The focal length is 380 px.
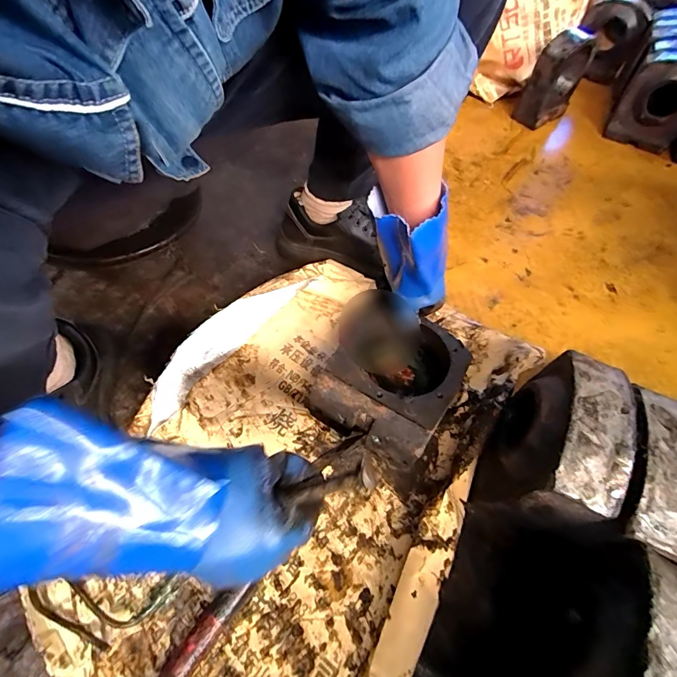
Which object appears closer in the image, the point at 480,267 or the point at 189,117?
the point at 189,117

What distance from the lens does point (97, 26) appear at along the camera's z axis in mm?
165

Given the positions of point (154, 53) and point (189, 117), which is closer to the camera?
point (154, 53)

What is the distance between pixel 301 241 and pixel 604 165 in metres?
0.801

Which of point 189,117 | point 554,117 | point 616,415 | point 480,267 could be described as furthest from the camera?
point 554,117

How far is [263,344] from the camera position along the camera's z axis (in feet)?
1.813

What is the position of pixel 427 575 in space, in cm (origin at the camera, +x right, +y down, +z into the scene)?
(9.2, 24.3, 39.2)

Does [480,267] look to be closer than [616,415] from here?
No

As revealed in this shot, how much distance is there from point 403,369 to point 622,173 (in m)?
0.804

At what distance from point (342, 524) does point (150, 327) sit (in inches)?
15.53

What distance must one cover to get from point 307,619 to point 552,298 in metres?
0.599

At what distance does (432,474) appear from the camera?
18.96 inches

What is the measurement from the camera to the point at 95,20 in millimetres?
163

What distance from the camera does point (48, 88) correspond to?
0.505 ft

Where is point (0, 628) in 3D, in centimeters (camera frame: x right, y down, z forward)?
(-33.9, 29.0, 38.3)

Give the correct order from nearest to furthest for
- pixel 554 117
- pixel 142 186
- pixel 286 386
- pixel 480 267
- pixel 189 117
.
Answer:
pixel 189 117, pixel 142 186, pixel 286 386, pixel 480 267, pixel 554 117

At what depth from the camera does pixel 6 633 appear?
15.01 inches

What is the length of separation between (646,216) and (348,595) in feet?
2.934

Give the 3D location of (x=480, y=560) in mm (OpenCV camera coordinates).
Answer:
(165, 258, 444)

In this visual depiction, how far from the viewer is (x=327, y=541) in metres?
0.439

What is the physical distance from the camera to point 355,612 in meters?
0.406

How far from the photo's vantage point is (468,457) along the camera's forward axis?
0.439 m

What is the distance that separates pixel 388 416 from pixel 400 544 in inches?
5.79
